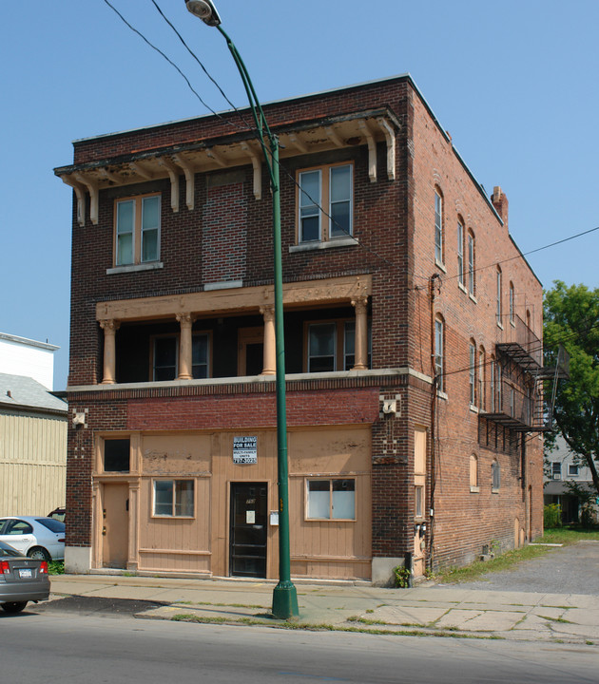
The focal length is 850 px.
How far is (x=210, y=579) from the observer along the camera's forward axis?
19250 mm

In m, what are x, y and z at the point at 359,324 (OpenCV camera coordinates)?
(1.33, -0.39, 18.75)

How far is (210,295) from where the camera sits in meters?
20.2

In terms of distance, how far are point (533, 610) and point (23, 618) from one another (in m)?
8.71

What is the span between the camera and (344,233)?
19.2 metres

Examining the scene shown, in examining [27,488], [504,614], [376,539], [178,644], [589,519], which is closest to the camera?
[178,644]

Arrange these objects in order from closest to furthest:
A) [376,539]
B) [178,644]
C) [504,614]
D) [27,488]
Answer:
[178,644], [504,614], [376,539], [27,488]

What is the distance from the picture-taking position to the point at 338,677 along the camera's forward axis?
9.29 m

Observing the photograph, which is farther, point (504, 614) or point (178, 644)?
point (504, 614)

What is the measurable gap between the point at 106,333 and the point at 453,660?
13.5m

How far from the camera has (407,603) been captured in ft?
50.8

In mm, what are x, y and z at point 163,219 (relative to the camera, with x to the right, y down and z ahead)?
(-3407, -3051, 21203)

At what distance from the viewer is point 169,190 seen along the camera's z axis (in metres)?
21.3

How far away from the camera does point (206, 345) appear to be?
2198cm

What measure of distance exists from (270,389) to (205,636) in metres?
7.60

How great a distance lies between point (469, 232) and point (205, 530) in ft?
38.9

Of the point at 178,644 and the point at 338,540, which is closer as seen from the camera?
the point at 178,644

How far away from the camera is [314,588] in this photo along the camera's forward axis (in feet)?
58.0

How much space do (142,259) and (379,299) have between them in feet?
21.4

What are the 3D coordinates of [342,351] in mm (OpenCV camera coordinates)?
(1034, 239, 20297)

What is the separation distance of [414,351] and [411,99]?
572cm

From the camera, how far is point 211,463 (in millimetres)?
19797

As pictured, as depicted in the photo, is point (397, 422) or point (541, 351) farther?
point (541, 351)
